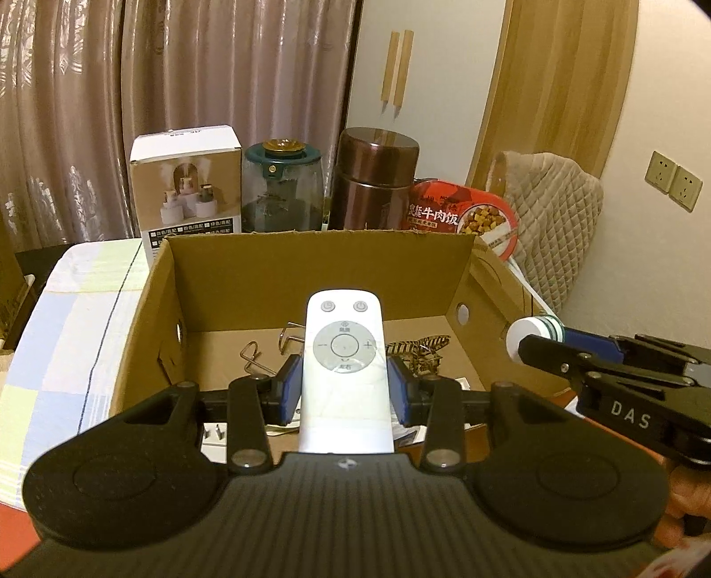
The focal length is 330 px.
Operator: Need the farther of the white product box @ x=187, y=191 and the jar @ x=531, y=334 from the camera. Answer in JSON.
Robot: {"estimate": "white product box"}
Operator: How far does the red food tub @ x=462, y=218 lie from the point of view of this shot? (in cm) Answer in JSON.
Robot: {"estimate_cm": 50.5}
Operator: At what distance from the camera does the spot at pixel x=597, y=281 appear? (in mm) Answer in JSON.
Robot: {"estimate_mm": 771}
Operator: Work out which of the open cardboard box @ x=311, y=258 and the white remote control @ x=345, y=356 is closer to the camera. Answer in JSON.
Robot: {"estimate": "white remote control"}
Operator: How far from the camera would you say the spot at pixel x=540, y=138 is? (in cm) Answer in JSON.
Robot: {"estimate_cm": 57.6}
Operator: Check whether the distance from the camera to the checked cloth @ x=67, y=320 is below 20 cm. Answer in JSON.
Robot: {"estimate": false}
